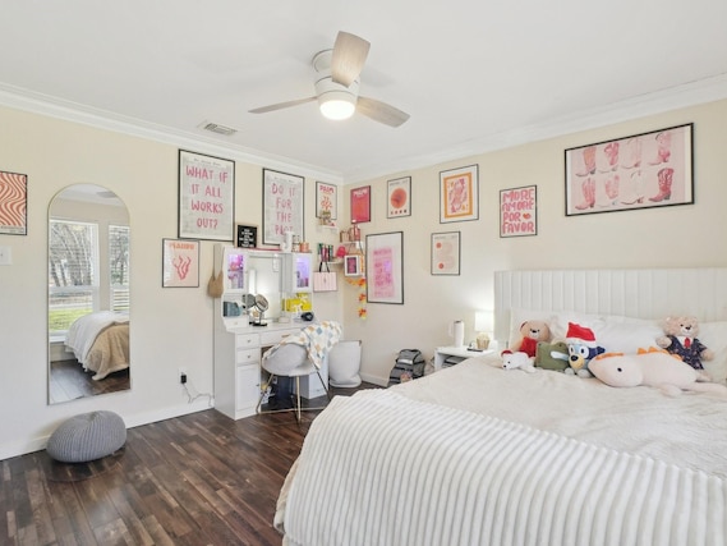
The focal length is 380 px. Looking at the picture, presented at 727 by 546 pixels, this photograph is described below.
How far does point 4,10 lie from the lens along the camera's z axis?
186cm

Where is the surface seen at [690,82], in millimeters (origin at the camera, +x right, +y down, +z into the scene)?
(2195, -1277, 2596)

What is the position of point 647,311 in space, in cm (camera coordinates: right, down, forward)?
(202, 27, 275)

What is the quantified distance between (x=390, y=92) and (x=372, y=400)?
2.08 metres

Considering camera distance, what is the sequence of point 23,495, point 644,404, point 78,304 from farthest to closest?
point 78,304 → point 23,495 → point 644,404

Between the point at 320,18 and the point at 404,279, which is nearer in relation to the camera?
the point at 320,18

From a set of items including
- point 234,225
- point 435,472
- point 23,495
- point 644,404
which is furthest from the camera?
point 234,225

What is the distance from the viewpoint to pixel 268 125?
3308mm

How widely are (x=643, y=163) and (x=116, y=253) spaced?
4192 mm

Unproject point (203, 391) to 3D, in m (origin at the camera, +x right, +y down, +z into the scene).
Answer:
(-1.55, 1.15, 3.69)

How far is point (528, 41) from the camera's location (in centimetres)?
213

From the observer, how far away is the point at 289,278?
166 inches

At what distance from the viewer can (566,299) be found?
122 inches

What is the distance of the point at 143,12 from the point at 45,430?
9.60 ft

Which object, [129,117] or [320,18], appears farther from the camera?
[129,117]

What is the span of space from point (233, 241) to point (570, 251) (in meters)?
3.13

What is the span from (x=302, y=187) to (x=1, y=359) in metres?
3.07

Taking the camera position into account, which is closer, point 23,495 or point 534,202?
point 23,495

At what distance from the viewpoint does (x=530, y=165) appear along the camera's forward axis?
342 centimetres

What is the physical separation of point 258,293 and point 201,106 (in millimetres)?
1919

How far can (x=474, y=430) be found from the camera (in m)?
1.42

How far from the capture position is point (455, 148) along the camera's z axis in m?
3.85

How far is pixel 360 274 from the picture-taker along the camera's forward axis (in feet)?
15.4
